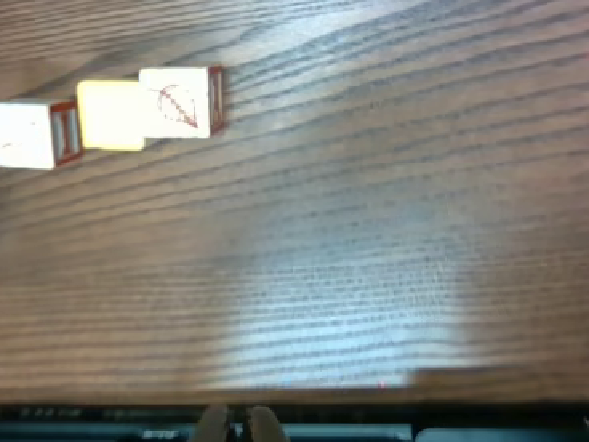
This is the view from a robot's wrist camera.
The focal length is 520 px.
Q: How far apart are point (159, 316) and point (112, 316) in real space, point to point?
A: 2.9 cm
Q: Depth of point (352, 410) from the viewer?
A: 28.8 cm
Q: What depth would a depth sensor at the camera report for point (119, 433)?
A: 29.7 cm
Q: What depth would a depth sensor at the camera report for point (39, 157)?
A: 23.7 cm
Q: Camera distance of point (112, 316)?
A: 29.4 cm
